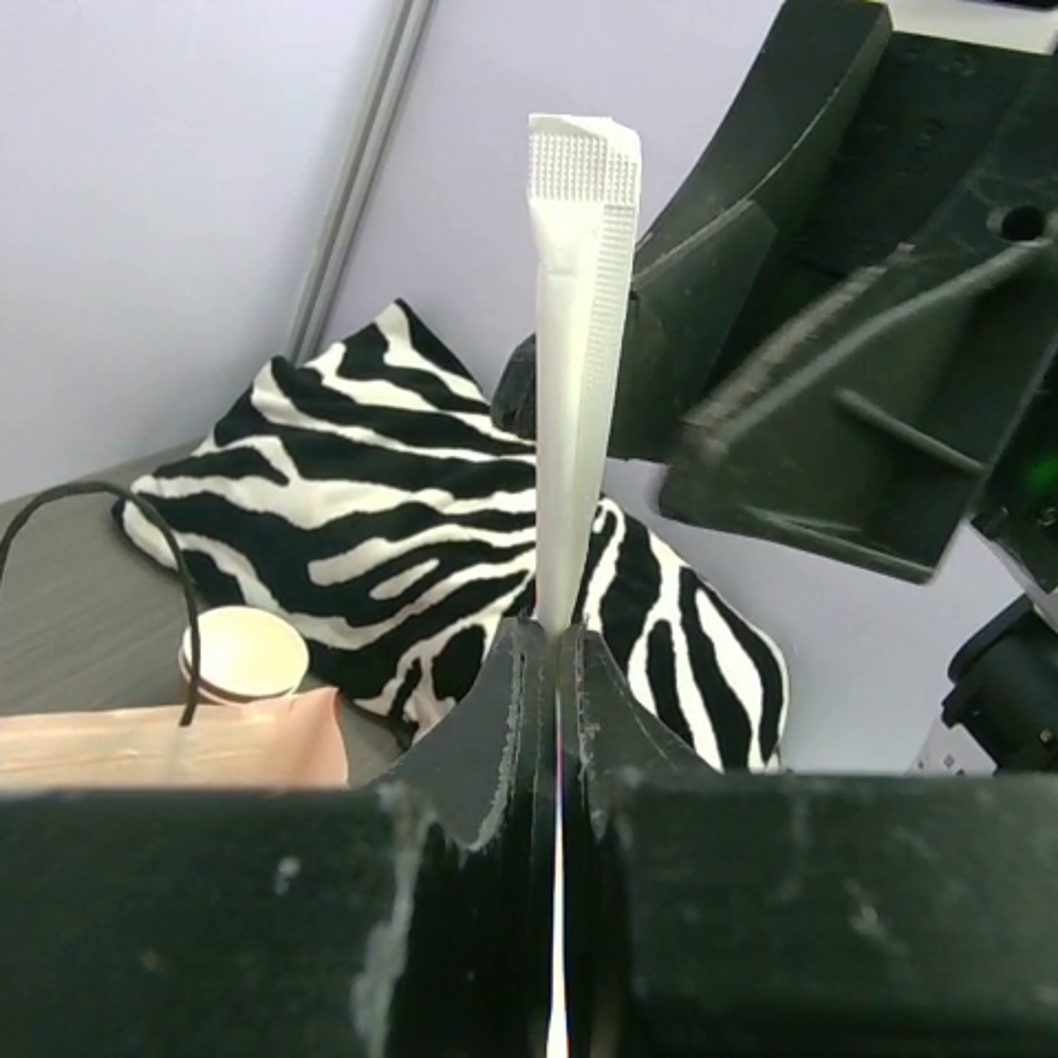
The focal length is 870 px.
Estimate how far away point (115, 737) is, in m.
0.365
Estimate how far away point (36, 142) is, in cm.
61.4
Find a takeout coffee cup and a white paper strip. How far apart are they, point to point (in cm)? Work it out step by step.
Takeout coffee cup: at (245, 653), depth ≈ 62.7 cm
White paper strip: at (583, 331), depth ≈ 11.7 cm
Offset across the image ≈ 26.5 cm
Depth offset = 62.7 - 11.7 = 51.0 cm
Distance = √(offset across the image² + depth offset²) = √(26.5² + 51.0²) = 57.5 cm
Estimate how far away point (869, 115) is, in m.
0.178
